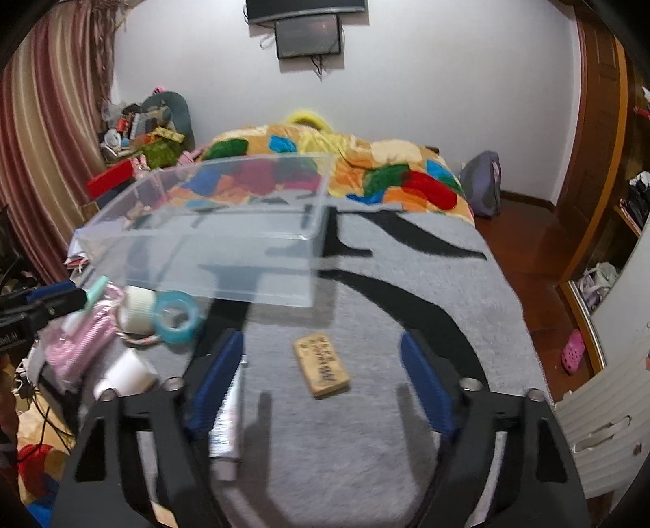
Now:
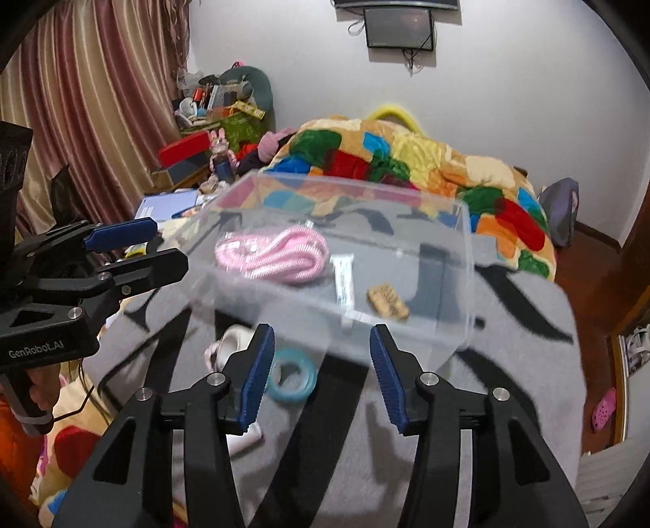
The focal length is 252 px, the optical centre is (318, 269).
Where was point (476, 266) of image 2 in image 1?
[362, 211]
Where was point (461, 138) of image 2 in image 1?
[374, 133]
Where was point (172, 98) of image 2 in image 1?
[98, 131]
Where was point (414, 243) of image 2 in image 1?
[300, 206]
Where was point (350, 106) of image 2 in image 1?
[264, 119]
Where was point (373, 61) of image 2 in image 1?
[284, 71]
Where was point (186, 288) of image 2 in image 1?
[102, 271]
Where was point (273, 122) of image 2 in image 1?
[193, 145]
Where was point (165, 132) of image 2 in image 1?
[93, 166]
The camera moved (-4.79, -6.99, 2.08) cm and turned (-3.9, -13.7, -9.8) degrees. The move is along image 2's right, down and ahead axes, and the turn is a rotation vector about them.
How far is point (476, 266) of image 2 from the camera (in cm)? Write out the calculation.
In image 1: (362, 211)
Lens distortion: too large to triangulate
Depth ≈ 25.1 cm
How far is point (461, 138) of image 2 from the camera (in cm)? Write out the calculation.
In image 1: (374, 133)
Lens distortion: too large to triangulate
Depth ≈ 126.7 cm
